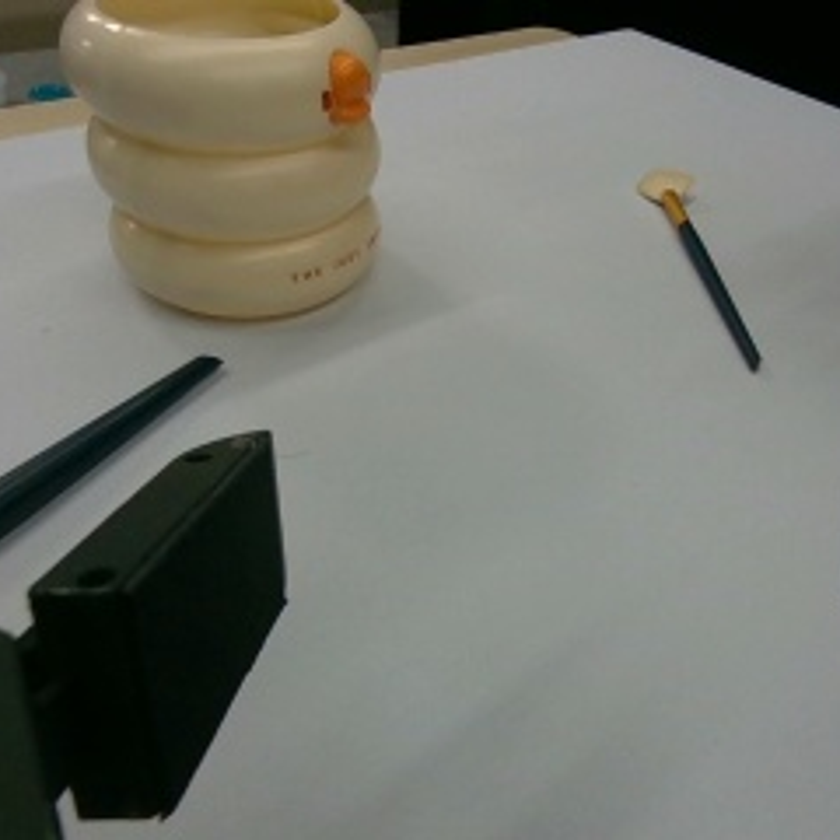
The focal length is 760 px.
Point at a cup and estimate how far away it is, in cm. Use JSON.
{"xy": [232, 159], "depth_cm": 24.1}
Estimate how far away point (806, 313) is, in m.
0.338
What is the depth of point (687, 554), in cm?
22.8
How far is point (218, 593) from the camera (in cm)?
8.0
